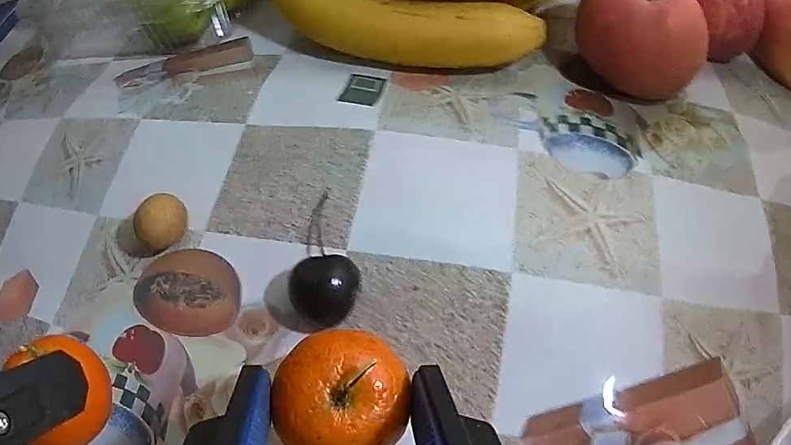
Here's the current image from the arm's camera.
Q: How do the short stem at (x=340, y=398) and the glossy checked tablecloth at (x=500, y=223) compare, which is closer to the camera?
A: The short stem
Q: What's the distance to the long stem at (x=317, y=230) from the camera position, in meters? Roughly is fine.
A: About 0.21 m
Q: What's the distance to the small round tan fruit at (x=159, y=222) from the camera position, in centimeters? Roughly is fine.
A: About 20 cm
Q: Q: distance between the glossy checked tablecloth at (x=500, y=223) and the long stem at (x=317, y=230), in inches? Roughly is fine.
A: About 3 in
